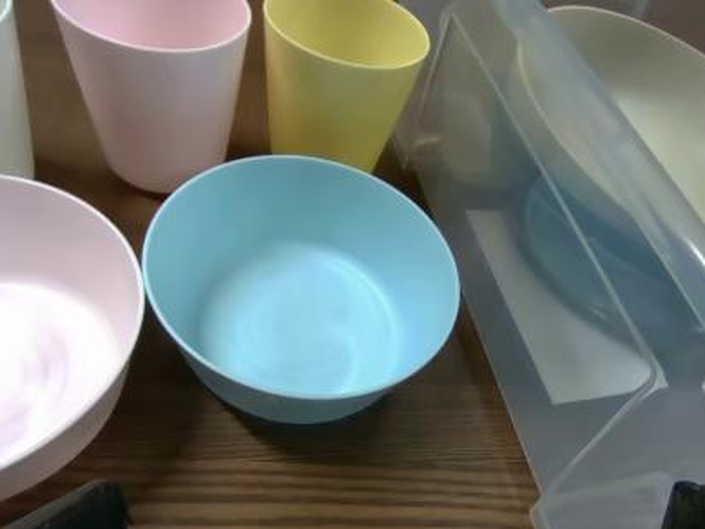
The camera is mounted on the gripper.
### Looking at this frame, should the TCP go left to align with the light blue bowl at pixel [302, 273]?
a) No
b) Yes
b

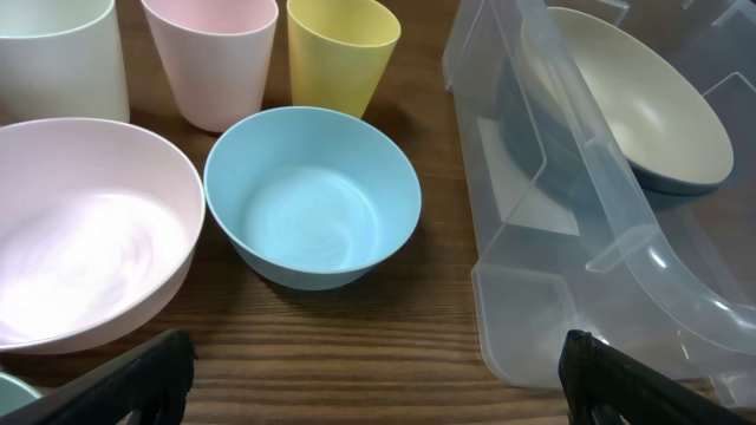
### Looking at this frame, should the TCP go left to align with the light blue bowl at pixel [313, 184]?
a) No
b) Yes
b

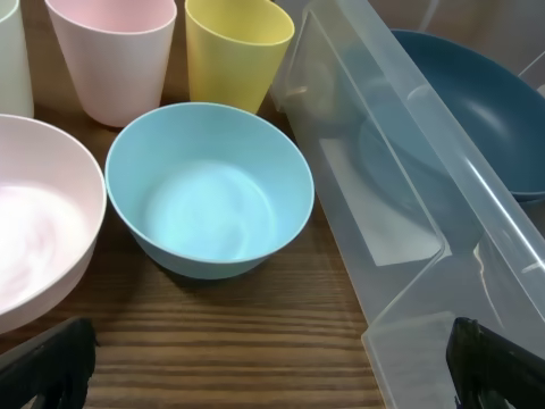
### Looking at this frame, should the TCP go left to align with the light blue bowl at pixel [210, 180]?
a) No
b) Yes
b

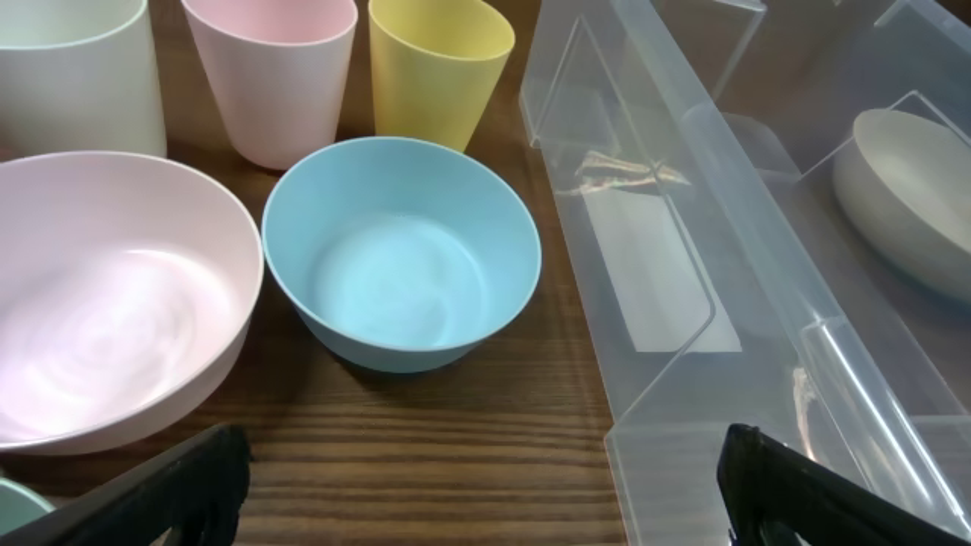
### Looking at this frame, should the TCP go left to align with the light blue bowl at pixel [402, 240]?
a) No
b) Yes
b

